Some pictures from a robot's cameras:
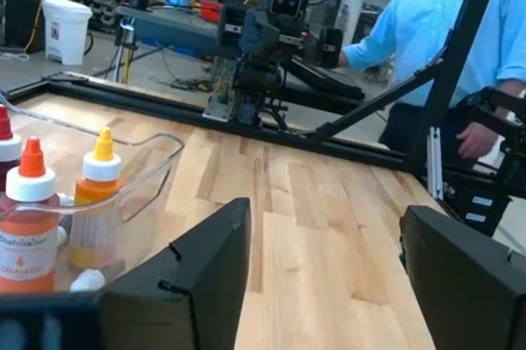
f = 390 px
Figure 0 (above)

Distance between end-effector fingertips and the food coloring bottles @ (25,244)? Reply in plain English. Straight-line range from the fingertips to the food coloring bottles @ (25,244): 252 mm.
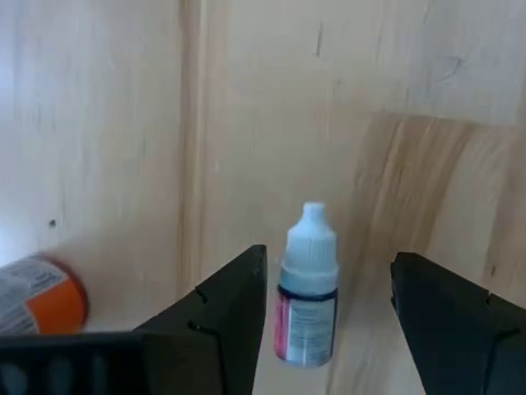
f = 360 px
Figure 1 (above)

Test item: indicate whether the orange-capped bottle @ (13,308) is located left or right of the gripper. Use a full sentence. The orange-capped bottle @ (13,308) is positioned to the gripper's left.
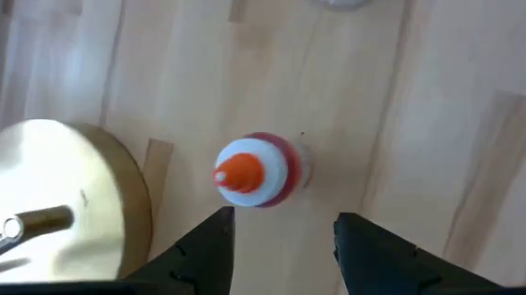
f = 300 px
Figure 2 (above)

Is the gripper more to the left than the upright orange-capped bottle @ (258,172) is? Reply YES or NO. NO
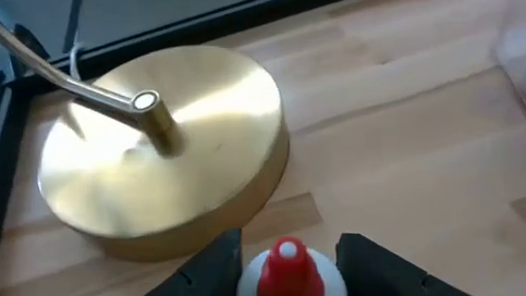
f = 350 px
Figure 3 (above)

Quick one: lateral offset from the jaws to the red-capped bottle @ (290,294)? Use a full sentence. With respect to the gripper tips, the lateral displacement of the red-capped bottle @ (290,294) is 4 mm to the left.
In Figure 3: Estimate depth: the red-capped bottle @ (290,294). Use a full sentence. The depth of the red-capped bottle @ (290,294) is 78 mm.
